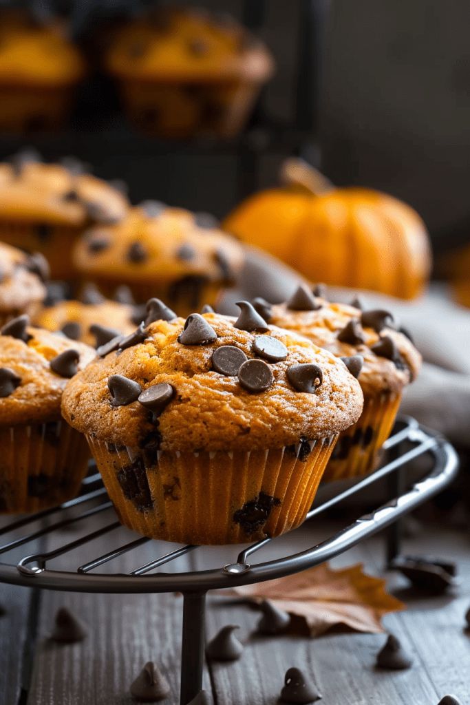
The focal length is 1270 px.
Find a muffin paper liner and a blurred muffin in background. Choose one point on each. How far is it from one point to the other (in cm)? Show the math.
Muffin paper liner: at (212, 490), depth ≈ 34.4 cm
Blurred muffin in background: at (162, 256), depth ≈ 52.6 cm
Offset in the image plane ≈ 8.1 cm
Depth offset = 52.6 - 34.4 = 18.2 cm
Distance = √(offset in the image plane² + depth offset²) = √(8.1² + 18.2²) = 19.9 cm
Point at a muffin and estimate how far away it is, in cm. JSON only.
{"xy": [212, 423], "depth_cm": 33.3}
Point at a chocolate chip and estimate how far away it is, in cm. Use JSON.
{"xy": [255, 512], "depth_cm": 35.0}
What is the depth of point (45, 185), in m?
0.551
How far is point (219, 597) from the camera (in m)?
0.435
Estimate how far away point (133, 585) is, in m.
0.321
